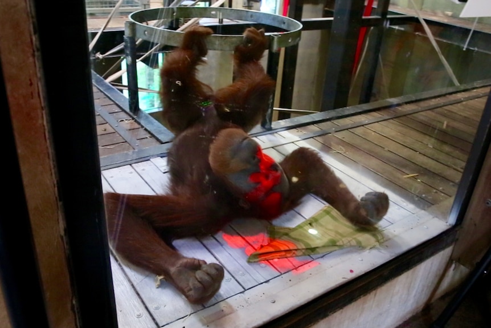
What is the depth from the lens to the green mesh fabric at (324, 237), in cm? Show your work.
Edges: (248, 255), (384, 240)
Physical size across the line of sight ~ 33.9 cm
Size in pixels = sqrt((384 - 248)**2 + (255 - 240)**2) = 137 px
Focal length ~ 430 px
Depth = focal length * physical size / size in pixels = 430 * 33.9 / 137 = 106.4 cm
